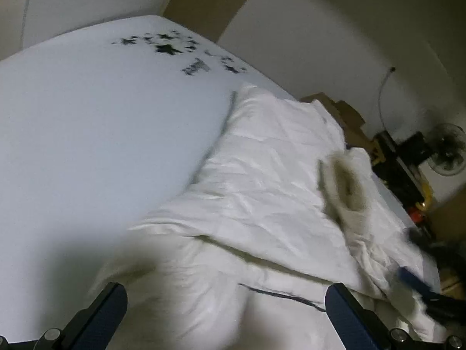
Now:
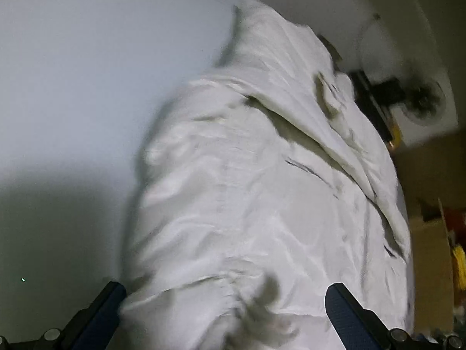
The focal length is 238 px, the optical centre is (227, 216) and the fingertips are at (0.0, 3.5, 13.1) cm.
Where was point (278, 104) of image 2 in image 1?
[231, 241]
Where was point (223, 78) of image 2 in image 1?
[164, 221]
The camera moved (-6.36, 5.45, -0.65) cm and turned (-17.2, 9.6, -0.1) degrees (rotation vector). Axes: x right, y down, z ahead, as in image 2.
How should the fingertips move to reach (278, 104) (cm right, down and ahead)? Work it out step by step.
Match in image 1: (231, 241)
Lens distortion: significant, but it mostly cancels in the depth
Corrected for the turn = (231, 241) rotated by (17.2, -9.6, 0.1) degrees = (190, 169)
Shift in x = 190 - 278 = -88 px
Pixels from centre = 190 - 227 = -37 px
Depth = (focal length * move right - pixels from centre * move ahead) / shift = (238 * (-6.36) - (-37) * (-0.65)) / (-88) = (-1513.68 - 24.05) / (-88) = -1537.73 / (-88) = 17.5 cm
Right of the camera ≈ 4.2 cm
Down from the camera ≈ -9.1 cm
Offset = (right, down, depth) - fingertips = (4.2, -9.1, 17.5) - (0.0, 3.5, 13.1) = (4.2, -12.6, 4.4) cm
Between the fingers? no
